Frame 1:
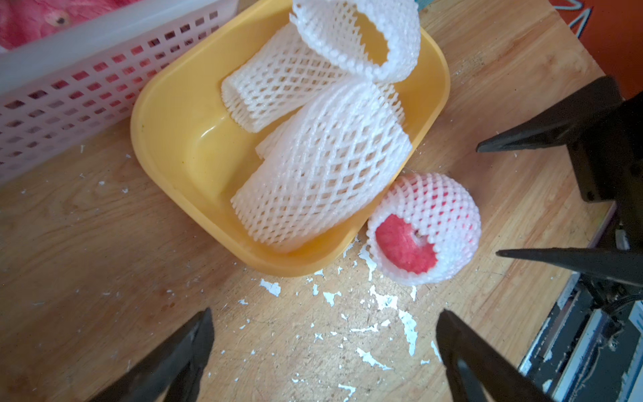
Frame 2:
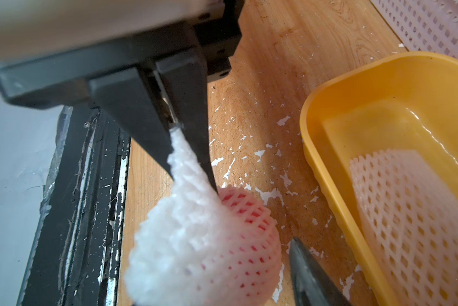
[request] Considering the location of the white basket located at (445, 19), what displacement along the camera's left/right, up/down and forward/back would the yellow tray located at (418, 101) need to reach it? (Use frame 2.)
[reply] 0.8 cm to the right; 7.5 cm up; 2.1 cm back
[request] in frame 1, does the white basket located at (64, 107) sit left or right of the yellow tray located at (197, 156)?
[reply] left
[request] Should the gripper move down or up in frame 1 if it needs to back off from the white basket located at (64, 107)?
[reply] down
